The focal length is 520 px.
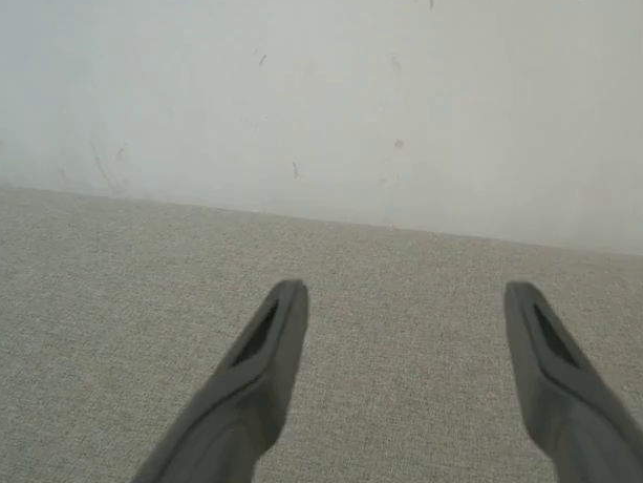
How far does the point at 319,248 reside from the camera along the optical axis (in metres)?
0.447

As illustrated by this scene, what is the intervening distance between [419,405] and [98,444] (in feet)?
0.542

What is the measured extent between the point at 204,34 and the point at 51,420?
1.373 feet

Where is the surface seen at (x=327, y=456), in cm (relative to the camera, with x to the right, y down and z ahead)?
(0.3, 10.8, 26.5)

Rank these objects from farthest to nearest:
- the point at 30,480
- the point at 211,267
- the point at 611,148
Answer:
1. the point at 611,148
2. the point at 211,267
3. the point at 30,480

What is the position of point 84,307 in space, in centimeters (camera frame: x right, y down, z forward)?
(-15.6, 4.4, 37.4)

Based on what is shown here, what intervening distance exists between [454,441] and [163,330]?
0.194 m

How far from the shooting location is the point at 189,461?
0.073 meters

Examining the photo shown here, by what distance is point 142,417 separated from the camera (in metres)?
0.292

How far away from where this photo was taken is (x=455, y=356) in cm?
32.0

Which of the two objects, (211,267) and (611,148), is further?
(611,148)

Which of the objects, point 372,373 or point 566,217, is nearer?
point 372,373

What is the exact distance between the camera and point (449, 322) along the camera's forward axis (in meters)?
0.348

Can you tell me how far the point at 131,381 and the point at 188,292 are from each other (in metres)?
0.086

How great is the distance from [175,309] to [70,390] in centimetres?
8.1

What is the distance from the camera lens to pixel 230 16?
0.552 m

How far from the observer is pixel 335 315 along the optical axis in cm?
36.0

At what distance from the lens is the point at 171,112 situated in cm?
63.5

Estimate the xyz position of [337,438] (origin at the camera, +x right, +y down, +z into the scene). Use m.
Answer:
(0.008, 0.102, 0.273)

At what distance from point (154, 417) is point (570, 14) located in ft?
1.527

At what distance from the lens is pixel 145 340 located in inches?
13.48

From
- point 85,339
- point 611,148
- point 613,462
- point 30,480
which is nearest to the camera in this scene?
point 613,462

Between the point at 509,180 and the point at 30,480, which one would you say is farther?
the point at 509,180
